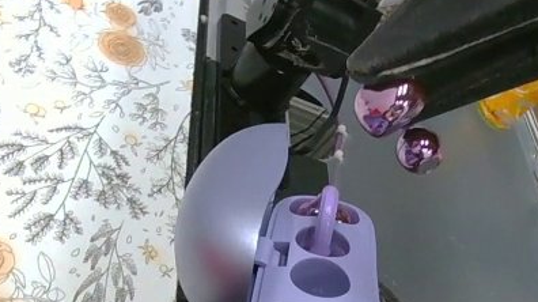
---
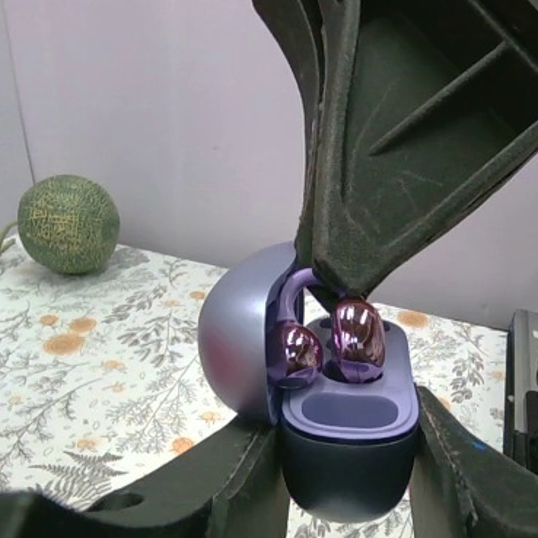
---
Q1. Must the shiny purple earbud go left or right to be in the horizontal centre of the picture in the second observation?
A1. left

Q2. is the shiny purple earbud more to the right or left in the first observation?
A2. right

